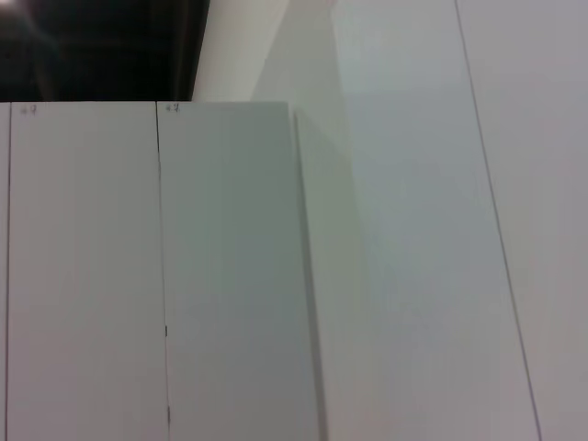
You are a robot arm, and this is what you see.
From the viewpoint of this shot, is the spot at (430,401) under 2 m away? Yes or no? yes
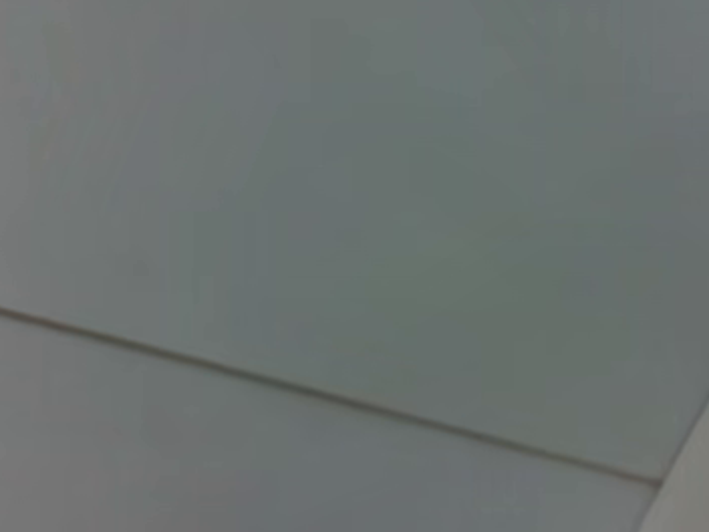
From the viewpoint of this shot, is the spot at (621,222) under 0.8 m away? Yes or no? yes
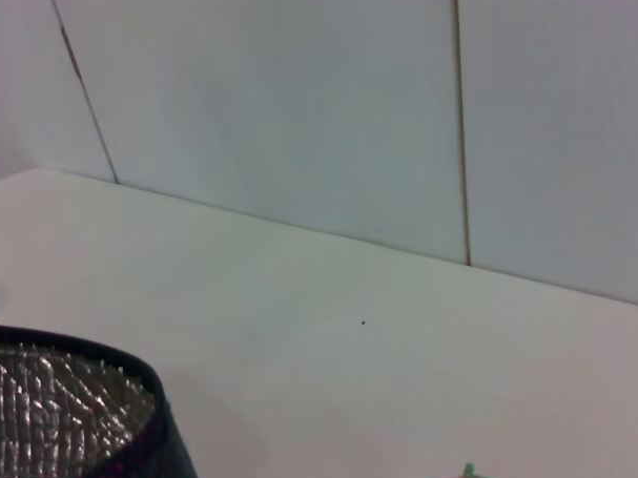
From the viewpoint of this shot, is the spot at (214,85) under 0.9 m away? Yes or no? yes
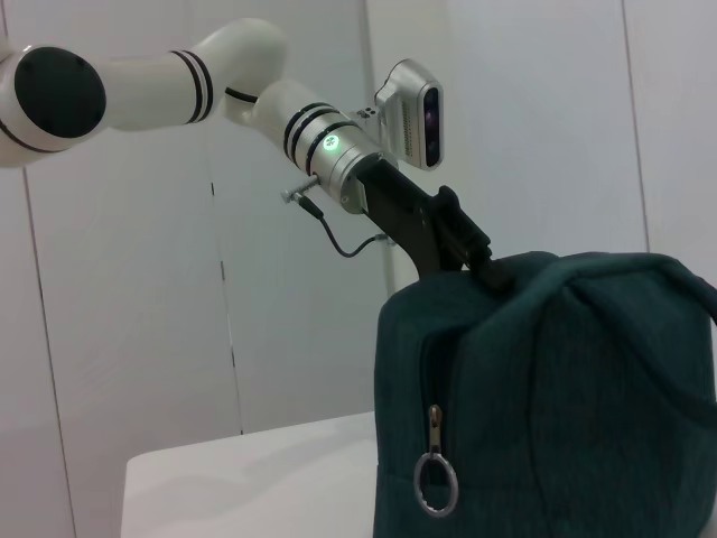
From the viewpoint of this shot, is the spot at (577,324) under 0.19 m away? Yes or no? no
